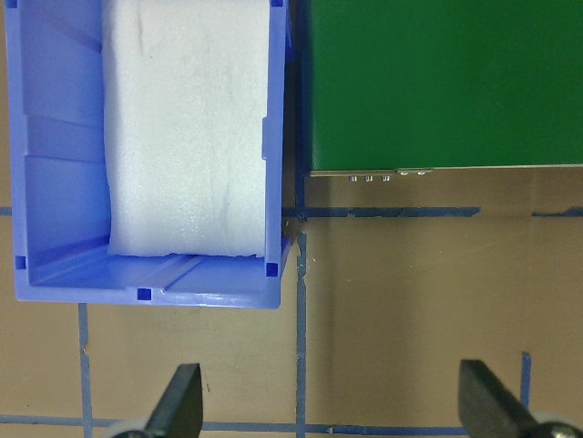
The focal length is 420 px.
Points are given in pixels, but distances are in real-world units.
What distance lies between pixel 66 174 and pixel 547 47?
41.5 centimetres

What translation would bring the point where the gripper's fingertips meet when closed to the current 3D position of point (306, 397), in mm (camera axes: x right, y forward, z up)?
(0, 298, -136)

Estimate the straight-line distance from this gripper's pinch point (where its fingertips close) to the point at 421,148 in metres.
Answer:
0.25

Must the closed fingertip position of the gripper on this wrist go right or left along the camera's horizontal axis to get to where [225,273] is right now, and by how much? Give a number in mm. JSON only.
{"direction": "left", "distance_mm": 73}

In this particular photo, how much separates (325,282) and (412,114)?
0.625ft

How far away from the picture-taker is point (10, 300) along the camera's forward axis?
458 mm

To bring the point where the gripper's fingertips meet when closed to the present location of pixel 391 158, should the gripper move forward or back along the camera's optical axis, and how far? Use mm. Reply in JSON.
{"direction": "forward", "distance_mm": 197}

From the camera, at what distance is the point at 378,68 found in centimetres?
35.1

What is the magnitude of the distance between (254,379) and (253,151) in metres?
0.24

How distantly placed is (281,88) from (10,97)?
0.20 meters

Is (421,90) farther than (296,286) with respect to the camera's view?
No

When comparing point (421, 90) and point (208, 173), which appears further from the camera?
point (208, 173)

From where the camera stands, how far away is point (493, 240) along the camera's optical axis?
431mm

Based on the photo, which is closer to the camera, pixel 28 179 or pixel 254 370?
pixel 28 179

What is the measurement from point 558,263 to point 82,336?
0.51 m

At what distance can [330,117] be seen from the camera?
35.8 cm

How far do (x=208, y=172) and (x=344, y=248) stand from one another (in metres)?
0.16

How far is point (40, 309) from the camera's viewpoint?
0.46m

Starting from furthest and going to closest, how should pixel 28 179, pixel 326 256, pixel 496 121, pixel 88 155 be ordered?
pixel 326 256 > pixel 88 155 > pixel 496 121 > pixel 28 179

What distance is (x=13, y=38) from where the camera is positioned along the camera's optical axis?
1.008 ft

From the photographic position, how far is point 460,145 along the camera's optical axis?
1.158 feet

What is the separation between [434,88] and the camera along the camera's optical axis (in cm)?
35.0

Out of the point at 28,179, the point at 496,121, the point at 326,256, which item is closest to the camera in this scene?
the point at 28,179

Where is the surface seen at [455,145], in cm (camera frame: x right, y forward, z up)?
(13.4, 35.3, 6.1)

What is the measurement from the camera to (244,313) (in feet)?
1.48

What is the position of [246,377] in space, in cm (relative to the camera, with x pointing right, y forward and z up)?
(-5.3, 45.8, -17.3)

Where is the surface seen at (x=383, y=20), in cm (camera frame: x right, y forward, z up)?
(7.3, 34.7, 16.3)
